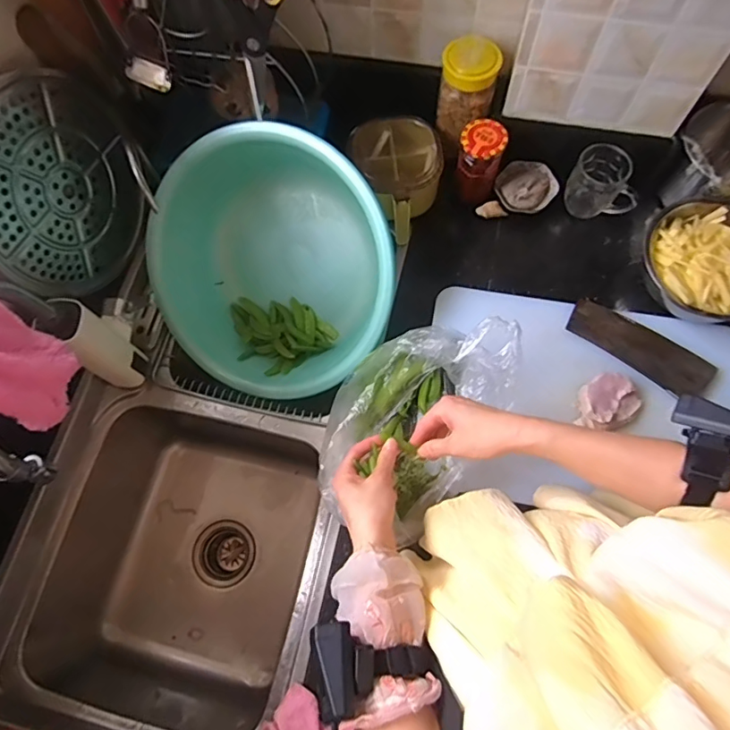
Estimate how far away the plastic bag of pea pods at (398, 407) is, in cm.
63.1
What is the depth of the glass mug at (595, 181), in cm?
76.5
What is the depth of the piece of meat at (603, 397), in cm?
66.9
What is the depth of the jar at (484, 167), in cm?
76.7
